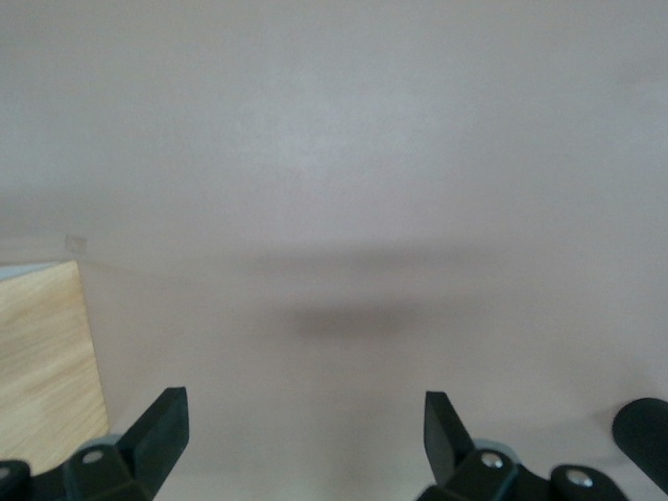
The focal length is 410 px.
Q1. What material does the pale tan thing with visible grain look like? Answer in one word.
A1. Wood

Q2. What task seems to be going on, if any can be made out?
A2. Unclear; the gripper holds nothing

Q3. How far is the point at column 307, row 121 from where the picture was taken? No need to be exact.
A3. 495 mm.

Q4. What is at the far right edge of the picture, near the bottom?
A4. A black object with a rounded end

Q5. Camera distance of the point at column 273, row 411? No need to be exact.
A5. 567 mm.

